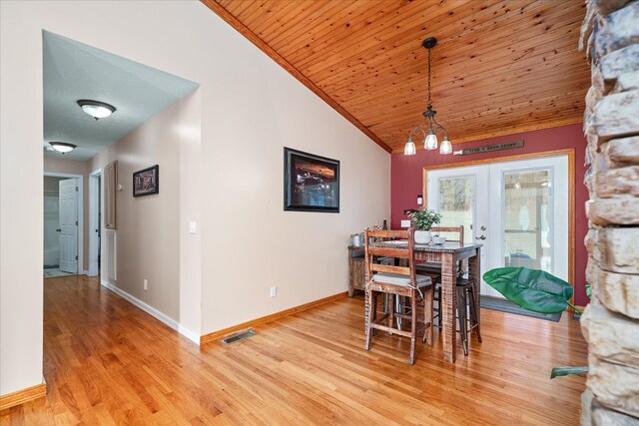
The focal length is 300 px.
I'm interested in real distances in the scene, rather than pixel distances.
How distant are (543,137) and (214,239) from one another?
163 inches

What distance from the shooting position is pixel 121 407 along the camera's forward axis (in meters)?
1.78

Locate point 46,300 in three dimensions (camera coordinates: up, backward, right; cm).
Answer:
(-119, -403, -368)

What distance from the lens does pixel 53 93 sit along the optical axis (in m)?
2.98

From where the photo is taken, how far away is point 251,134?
10.2 ft

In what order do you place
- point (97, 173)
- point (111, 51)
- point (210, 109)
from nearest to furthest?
1. point (111, 51)
2. point (210, 109)
3. point (97, 173)

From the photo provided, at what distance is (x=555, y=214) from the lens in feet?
12.2

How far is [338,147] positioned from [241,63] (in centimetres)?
170

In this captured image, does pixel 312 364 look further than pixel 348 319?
No

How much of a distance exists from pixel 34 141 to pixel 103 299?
2964mm

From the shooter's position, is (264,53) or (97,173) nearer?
(264,53)

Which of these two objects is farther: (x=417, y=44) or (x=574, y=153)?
(x=574, y=153)

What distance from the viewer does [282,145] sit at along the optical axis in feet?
11.3

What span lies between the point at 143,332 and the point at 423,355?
263 cm

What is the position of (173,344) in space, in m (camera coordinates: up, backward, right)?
(-1.17, -2.66, -1.30)

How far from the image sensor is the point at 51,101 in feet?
10.4

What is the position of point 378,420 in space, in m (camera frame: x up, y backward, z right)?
(-1.15, -1.65, 0.33)

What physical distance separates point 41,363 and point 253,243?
175 centimetres

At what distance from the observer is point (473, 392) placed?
1910mm

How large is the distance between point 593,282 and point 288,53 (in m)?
3.35

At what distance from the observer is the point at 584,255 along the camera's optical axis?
11.5ft

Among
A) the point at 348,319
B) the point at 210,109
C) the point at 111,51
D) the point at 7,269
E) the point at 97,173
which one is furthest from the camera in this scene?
the point at 97,173

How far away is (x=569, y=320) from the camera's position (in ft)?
10.5
